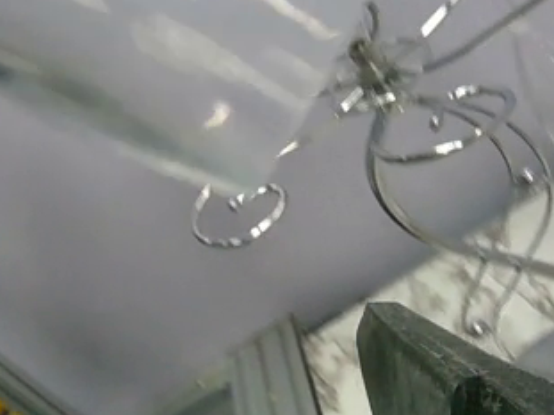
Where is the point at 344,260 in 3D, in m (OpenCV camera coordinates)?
(0.071, 0.058, 0.779)

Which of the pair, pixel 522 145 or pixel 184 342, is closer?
pixel 522 145

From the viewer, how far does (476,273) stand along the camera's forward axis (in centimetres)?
66.4

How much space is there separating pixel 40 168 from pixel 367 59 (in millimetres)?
412

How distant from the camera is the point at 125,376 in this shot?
814 mm

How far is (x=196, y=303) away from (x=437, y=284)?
0.256 meters

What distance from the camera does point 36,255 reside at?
2.343ft

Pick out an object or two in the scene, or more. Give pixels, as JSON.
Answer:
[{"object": "bowl", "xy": [127, 13]}, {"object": "rack", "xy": [448, 102]}]

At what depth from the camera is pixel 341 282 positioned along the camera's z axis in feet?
2.598

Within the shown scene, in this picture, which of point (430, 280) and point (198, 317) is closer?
point (430, 280)

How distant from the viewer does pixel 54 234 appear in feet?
2.314

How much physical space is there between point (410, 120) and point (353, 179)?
8.0 centimetres

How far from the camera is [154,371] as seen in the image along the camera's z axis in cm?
81.7

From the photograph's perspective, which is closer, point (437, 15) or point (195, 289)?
point (437, 15)

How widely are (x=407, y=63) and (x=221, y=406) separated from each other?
50.8 centimetres

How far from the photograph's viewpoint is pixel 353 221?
756 mm

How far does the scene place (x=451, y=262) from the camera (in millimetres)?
722

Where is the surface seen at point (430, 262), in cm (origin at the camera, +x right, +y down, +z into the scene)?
(15.3, 5.7, 73.9)
